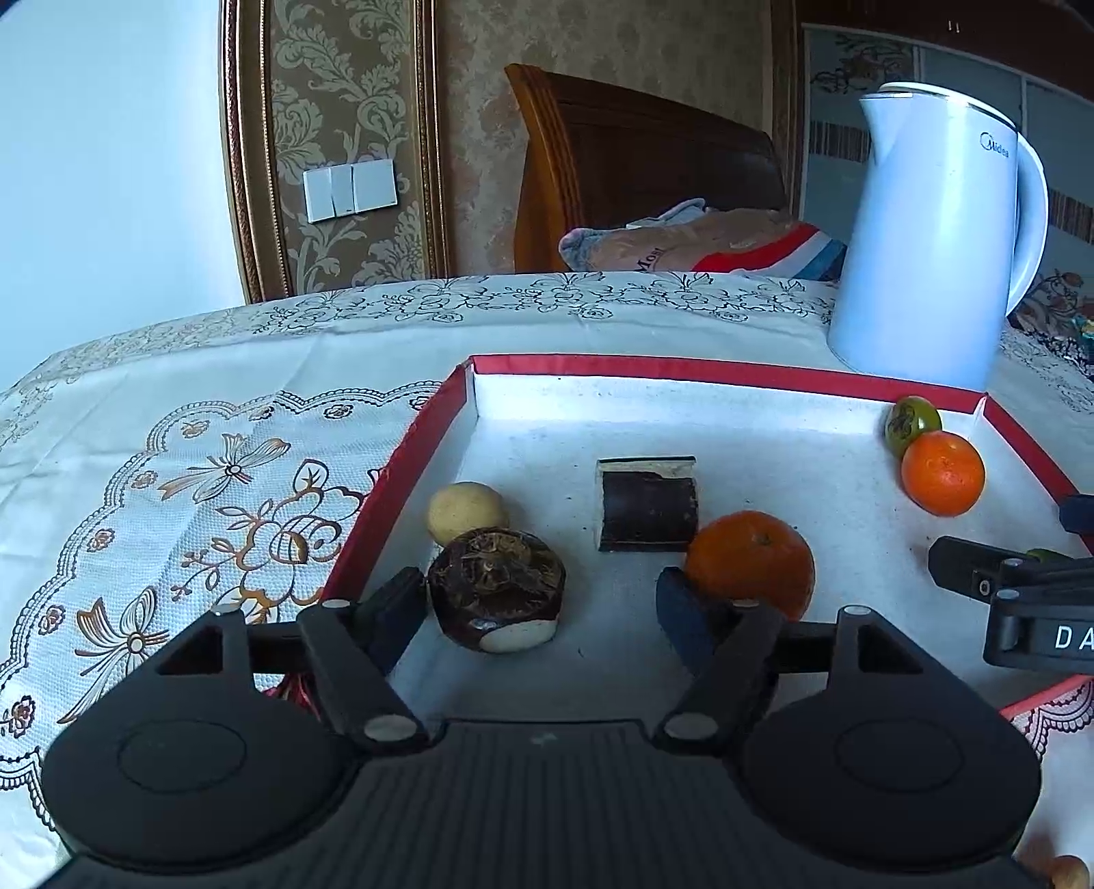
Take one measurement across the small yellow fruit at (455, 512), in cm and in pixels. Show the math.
Real size ≈ 2.8 cm
Edge pixels: (426, 521), (502, 499)
Size in the image = √((502 - 426)² + (521 - 499)²) = 79 px
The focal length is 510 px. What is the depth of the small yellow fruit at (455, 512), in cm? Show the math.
Depth = focal length × real size / size in the image = 510 × 2.8 / 79 = 18.1 cm
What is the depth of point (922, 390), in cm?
23.1
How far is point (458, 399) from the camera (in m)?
0.232
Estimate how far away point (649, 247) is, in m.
0.951
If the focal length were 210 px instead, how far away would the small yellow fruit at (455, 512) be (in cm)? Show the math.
Depth = focal length × real size / size in the image = 210 × 2.8 / 79 = 7.4 cm
